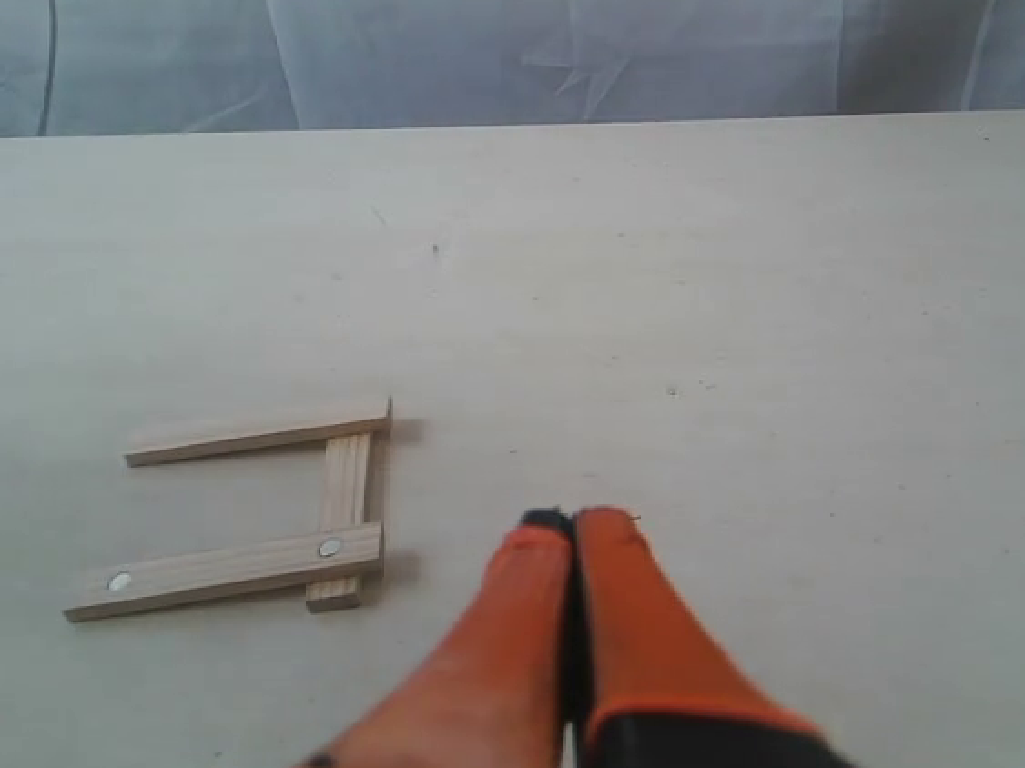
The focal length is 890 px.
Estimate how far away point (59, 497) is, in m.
0.375
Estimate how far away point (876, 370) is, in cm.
42.8
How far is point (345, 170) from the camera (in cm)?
61.9
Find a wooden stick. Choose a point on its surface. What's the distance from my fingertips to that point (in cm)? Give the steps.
Where the fingertips would meet: pixel (576, 575), depth ≈ 12.0 cm
Wooden stick: pixel (317, 555), depth ≈ 32.9 cm
Forward = object depth − fingertip depth = 32.9 − 12.0 = 20.9 cm
Right of the fingertips ≈ -9.5 cm
Down from the fingertips ≈ 4.8 cm
Distance = √(forward² + right² + down²) = √(20.9² + (-9.5)² + 4.8²) = 23.5 cm
